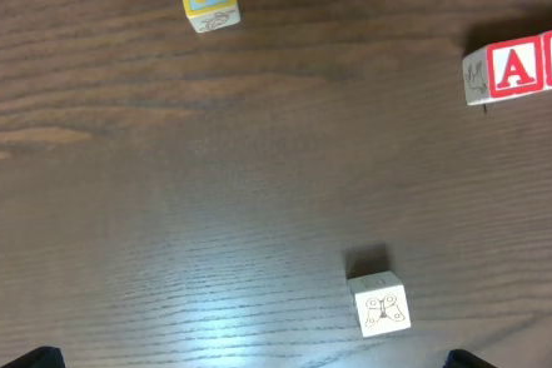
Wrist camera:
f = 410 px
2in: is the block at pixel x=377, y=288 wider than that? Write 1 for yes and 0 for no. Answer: 0
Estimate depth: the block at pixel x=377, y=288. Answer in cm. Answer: About 24.7cm
